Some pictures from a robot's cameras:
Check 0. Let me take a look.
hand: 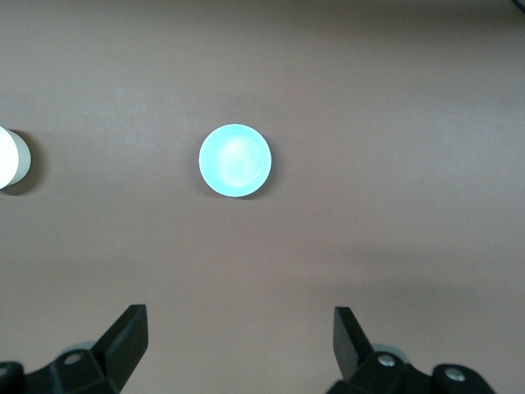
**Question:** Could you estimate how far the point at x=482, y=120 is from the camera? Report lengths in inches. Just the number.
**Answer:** 22.0

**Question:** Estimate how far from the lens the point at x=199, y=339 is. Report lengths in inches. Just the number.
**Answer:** 23.4

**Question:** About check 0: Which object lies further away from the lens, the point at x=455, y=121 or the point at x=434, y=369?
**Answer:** point at x=455, y=121

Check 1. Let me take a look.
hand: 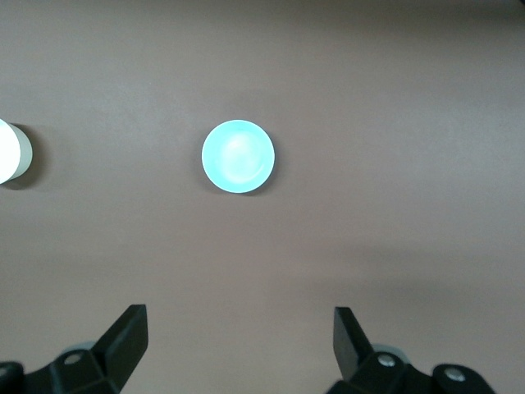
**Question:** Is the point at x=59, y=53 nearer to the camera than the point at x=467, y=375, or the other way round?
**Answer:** point at x=467, y=375

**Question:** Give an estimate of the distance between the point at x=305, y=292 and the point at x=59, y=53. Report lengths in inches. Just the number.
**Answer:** 24.2

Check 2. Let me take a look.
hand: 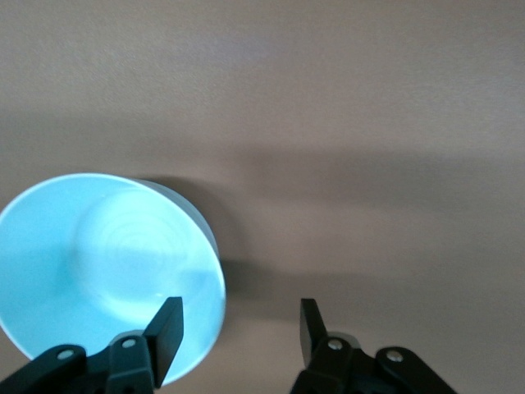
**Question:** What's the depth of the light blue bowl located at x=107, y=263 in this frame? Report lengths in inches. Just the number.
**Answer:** 7.6

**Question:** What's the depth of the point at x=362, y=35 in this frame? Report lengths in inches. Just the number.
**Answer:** 6.7

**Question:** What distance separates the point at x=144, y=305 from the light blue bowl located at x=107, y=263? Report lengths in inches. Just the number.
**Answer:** 1.4

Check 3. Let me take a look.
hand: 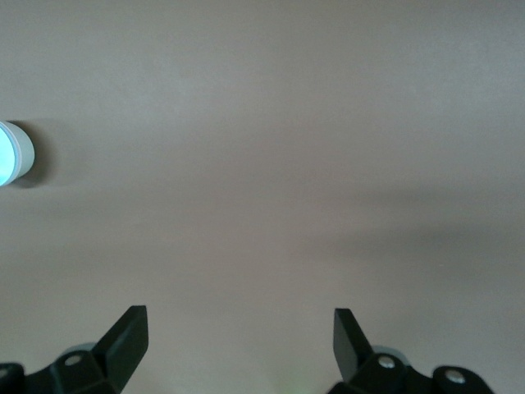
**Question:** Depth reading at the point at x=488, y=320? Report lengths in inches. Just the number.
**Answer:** 22.6

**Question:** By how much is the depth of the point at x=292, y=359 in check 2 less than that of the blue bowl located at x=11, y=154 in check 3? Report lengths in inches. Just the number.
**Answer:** 11.8

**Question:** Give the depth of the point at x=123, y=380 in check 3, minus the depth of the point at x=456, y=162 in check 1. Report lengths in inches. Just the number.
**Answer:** -17.2

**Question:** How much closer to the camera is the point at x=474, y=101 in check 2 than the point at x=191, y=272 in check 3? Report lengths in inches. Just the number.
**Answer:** 16.6

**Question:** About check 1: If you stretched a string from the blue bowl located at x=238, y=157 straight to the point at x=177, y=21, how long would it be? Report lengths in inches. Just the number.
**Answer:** 10.3

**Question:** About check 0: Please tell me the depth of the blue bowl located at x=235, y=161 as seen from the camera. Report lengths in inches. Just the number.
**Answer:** 22.1

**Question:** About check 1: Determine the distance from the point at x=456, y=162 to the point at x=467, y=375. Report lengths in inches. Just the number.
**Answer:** 22.0

